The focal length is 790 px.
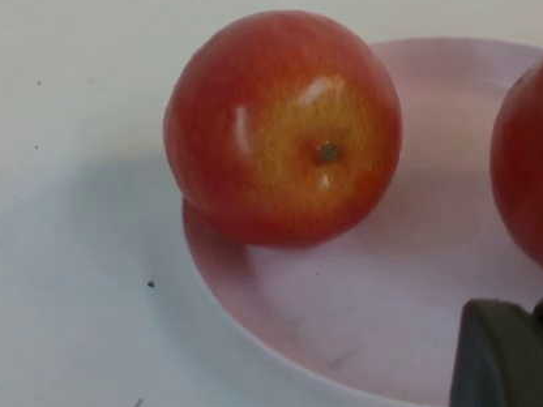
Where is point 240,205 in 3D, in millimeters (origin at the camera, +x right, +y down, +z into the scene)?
(-9, 1, 233)

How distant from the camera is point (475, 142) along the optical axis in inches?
12.84

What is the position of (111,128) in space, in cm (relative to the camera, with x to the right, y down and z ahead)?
(-7.3, -3.4, 35.9)

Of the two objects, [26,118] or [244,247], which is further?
[26,118]

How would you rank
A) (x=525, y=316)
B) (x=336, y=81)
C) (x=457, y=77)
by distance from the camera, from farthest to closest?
(x=457, y=77)
(x=336, y=81)
(x=525, y=316)

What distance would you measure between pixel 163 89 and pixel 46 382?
0.16 m

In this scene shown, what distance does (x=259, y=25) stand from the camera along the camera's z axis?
0.23 metres

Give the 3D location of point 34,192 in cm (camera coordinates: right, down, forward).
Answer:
(-10.1, -0.5, 33.2)

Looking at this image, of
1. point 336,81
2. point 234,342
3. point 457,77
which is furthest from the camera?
point 457,77

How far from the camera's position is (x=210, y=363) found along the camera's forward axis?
0.26 m

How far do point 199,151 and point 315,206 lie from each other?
38mm

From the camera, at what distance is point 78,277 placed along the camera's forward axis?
29.5 cm

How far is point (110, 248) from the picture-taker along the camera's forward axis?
0.30 metres

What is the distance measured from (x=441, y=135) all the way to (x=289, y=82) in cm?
12.6

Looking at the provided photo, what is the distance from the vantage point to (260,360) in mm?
262

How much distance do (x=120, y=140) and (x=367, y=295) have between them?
0.14m

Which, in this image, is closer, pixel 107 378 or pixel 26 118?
pixel 107 378

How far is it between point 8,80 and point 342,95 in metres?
0.23

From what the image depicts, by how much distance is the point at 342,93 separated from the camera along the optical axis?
22.8 cm

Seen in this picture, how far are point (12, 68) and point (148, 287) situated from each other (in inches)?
6.94

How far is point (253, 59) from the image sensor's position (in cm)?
22.5

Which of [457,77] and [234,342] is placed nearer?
[234,342]

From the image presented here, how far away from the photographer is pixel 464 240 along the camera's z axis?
29.0 centimetres
